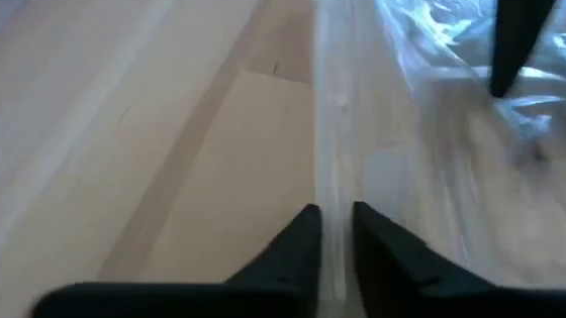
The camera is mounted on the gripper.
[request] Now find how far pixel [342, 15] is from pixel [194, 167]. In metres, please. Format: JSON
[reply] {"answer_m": 0.095}
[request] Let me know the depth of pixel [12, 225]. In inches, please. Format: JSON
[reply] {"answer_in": 4.3}
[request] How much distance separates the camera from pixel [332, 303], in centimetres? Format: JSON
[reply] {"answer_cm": 9.6}
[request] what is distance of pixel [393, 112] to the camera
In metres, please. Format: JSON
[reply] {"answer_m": 0.125}
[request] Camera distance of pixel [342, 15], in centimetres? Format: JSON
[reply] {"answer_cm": 14.9}
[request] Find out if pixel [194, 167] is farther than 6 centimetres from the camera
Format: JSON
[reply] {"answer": true}
